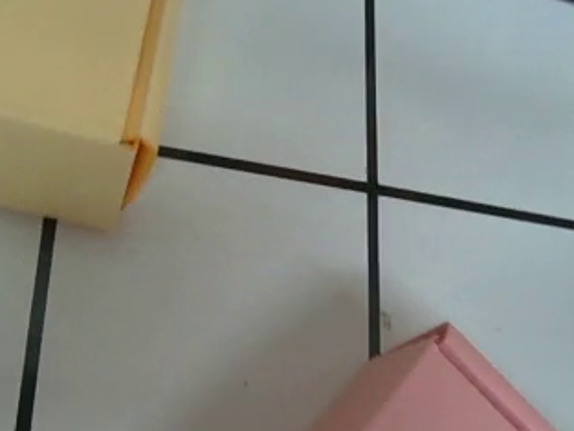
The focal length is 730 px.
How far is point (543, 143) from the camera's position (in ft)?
0.906

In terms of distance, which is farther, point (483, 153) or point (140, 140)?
point (483, 153)

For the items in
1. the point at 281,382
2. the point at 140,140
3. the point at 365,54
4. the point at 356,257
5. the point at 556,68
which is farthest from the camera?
the point at 556,68

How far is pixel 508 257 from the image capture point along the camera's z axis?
0.251 metres

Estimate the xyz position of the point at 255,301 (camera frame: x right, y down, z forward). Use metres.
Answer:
(-0.009, 0.026, 0.214)

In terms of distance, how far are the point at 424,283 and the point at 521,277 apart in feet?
0.125

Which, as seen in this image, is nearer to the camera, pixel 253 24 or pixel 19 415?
pixel 19 415

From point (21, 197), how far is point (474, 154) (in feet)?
0.508

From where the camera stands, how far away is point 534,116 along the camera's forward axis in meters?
0.279

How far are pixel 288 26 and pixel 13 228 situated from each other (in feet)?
0.384

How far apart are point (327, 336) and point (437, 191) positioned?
68 mm

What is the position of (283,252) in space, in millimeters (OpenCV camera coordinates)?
(-1, 12, 223)

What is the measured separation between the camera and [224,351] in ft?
0.671

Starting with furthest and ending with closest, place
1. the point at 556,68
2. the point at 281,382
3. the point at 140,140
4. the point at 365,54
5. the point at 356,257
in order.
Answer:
the point at 556,68 > the point at 365,54 > the point at 356,257 > the point at 281,382 > the point at 140,140

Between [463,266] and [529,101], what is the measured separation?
0.251 feet

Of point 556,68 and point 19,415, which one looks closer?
point 19,415

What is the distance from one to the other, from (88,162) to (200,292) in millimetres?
53

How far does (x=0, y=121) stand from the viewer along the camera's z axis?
0.165 meters

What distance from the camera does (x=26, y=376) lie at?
0.601 ft

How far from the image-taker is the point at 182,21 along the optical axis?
0.793 feet

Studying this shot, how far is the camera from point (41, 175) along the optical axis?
18.2cm

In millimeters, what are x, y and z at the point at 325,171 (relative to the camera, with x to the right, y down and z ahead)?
(12, -14, 239)

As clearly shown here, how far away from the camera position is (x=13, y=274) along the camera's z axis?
0.192 m
